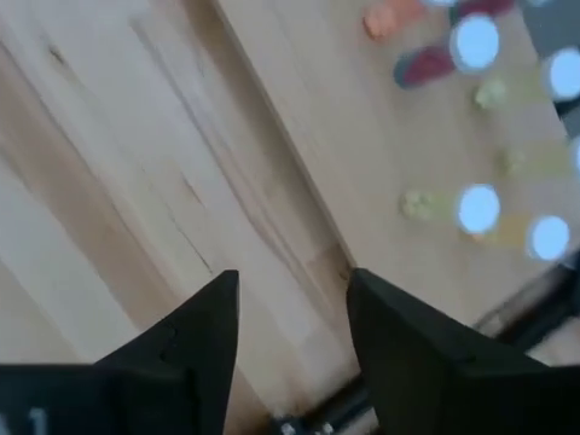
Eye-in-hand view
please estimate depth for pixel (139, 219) Looks like 10.5 inches.
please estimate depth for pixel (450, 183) Looks like 11.4 inches.
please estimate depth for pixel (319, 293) Looks like 12.5 inches.
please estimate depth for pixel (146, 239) Looks like 10.6 inches.
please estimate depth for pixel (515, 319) Looks like 14.9 inches.
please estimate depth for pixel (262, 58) Looks like 9.4 inches.
